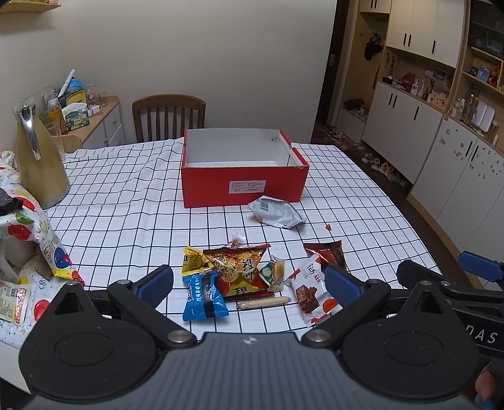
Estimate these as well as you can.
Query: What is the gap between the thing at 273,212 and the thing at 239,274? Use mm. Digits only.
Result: 130
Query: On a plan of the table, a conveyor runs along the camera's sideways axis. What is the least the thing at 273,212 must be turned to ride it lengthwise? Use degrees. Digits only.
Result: 12
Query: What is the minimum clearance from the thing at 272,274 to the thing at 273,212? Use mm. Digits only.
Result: 105
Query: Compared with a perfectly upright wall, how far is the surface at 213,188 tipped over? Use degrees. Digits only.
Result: 3
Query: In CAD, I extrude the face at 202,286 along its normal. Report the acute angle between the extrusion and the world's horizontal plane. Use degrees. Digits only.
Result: 88
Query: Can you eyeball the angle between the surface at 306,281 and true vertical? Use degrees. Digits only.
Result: 42
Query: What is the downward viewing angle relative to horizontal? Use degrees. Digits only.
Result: 40
